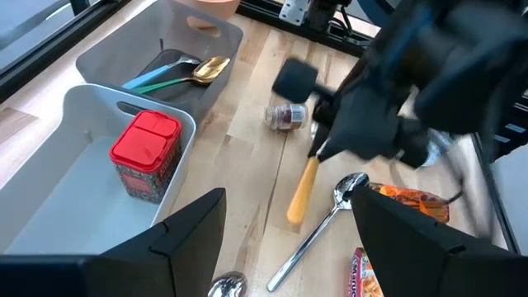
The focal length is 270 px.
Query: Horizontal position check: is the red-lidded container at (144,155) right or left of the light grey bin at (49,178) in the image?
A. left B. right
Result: B
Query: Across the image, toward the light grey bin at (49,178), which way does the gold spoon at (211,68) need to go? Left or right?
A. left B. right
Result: A
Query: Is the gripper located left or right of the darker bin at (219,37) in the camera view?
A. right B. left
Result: A
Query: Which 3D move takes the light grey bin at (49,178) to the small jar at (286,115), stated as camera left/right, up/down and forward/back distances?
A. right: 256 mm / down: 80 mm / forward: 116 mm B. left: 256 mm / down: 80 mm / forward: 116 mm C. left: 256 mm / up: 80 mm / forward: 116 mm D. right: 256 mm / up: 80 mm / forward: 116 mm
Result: D
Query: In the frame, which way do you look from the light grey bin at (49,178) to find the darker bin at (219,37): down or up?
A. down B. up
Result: B
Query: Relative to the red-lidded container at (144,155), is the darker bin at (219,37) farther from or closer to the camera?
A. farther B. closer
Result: A
